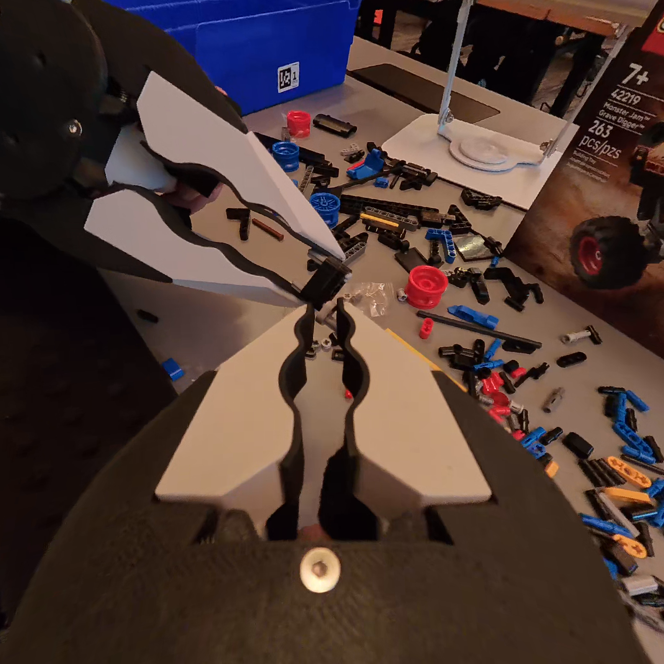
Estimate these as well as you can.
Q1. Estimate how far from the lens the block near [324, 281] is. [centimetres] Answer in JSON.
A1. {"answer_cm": 14.8}

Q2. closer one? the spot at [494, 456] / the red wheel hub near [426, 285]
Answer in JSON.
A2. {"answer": "spot at [494, 456]"}

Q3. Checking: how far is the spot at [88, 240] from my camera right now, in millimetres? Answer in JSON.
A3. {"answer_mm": 140}

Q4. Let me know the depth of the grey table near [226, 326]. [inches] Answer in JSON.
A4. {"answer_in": 9.9}

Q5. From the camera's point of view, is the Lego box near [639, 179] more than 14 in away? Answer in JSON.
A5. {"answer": false}

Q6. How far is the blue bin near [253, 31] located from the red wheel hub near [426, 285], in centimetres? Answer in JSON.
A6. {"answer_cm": 37.9}

